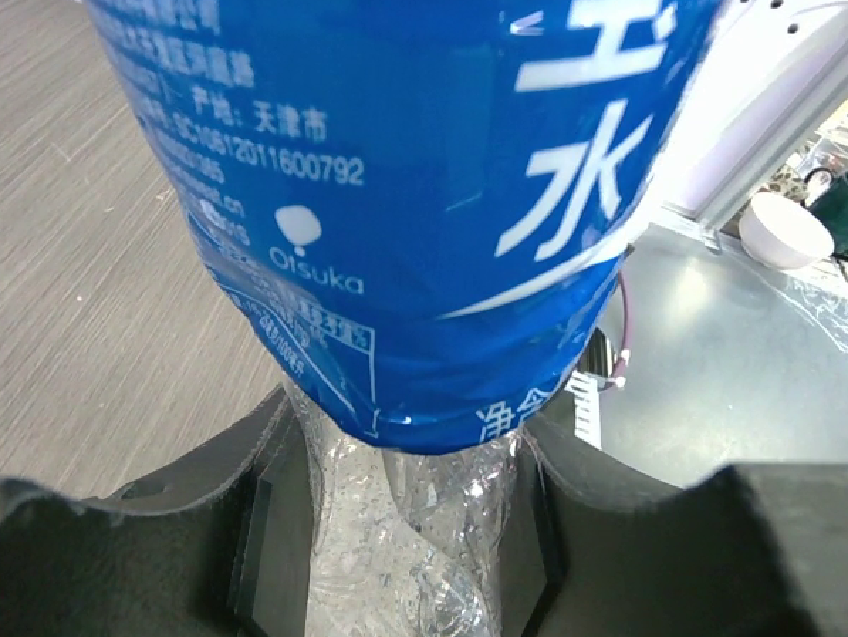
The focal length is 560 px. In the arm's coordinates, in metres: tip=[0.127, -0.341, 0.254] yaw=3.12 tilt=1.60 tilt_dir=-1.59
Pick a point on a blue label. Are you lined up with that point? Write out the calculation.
Blue label: at (405, 158)
Where the gripper would land if lowered vertically: (296, 610)
Error right in the picture ≈ -0.024 m (measured in the arm's xy plane; from this camera angle, the point appears right of the landing spot)
Error up in the picture ≈ -0.043 m (measured in the arm's xy plane; from this camera angle, the point appears above the landing spot)
Picture right, in the arm's axes = (cos(yaw), sin(yaw)) = (cos(3.12), sin(3.12)) = (-1.000, 0.022)
Picture up, in the arm's axes = (-sin(yaw), cos(yaw)) = (-0.022, -1.000)
Move = error right × picture right + error up × picture up = -0.024 × (-1.000, 0.022) + (-0.043) × (-0.022, -1.000) = (0.025, 0.042) m
Goal = tip + move = (0.127, -0.341) + (0.025, 0.042) = (0.152, -0.299) m
Distance to move = √(0.025² + 0.042²) = 0.049 m
Lined up (within 0.02 m)? 0.049 ≥ 0.02, so no
